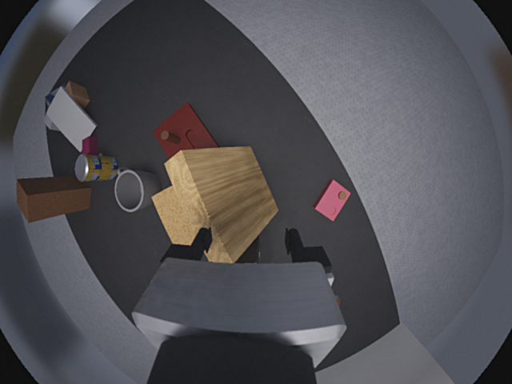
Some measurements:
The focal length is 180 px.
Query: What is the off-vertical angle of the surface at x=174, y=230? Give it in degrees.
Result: 90
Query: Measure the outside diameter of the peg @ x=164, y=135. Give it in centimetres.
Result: 1.8
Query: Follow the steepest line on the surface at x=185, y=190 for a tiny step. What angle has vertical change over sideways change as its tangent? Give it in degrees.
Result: 23
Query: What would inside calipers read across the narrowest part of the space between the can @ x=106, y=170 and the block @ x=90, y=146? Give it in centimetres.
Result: 5.8
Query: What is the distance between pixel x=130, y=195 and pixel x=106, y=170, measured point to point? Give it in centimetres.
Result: 10.7
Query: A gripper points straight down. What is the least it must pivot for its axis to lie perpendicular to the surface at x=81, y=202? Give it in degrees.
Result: 90
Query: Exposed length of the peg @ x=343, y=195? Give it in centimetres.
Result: 0.8
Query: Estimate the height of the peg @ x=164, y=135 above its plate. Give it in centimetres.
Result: 5.9
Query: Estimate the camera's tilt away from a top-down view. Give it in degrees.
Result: 5
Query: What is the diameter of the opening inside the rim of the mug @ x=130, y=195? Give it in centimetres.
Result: 7.9
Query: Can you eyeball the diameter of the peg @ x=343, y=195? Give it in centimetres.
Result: 1.8
